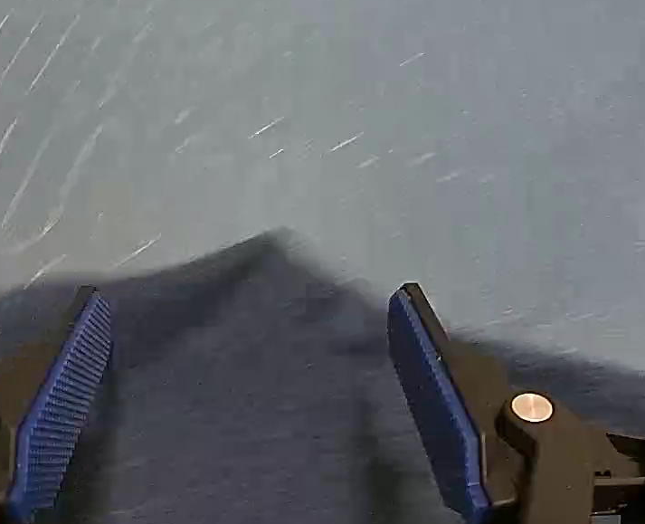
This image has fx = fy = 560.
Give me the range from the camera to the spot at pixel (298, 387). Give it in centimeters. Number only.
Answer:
15.6
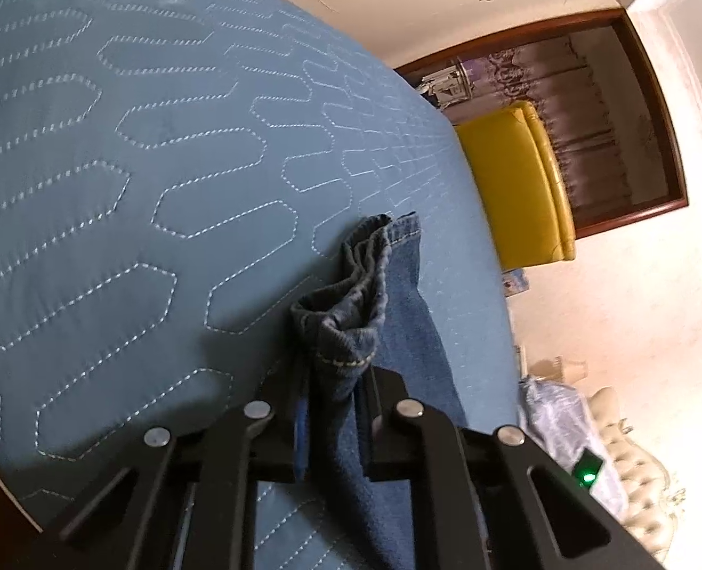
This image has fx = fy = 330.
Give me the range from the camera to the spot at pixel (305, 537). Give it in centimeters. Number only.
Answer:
11.1
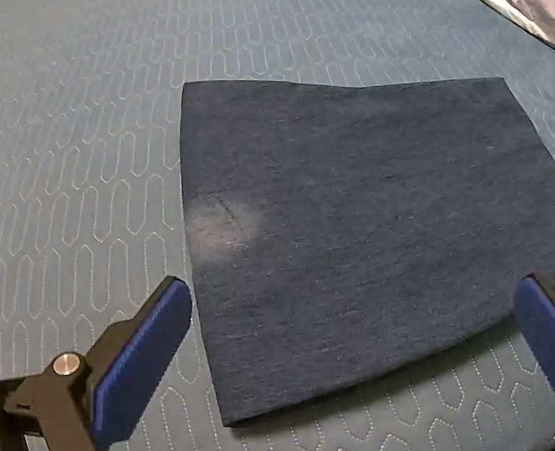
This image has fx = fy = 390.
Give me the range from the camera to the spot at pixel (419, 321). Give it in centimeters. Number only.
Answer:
24.1
